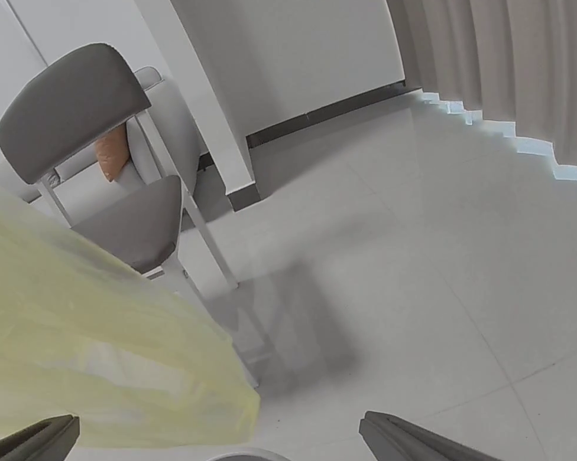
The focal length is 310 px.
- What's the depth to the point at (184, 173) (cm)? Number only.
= 123.9
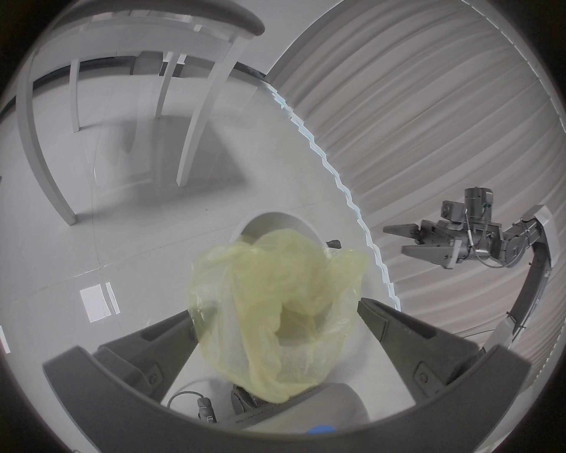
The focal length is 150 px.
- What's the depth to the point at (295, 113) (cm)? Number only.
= 133.8
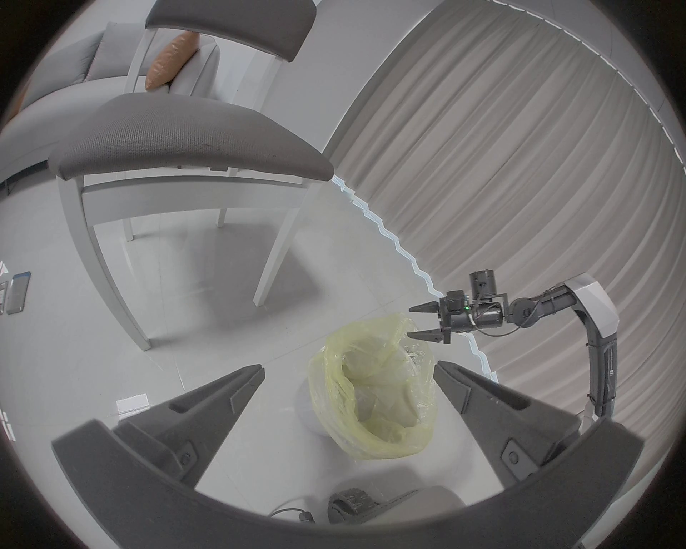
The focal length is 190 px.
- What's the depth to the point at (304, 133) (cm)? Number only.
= 156.9
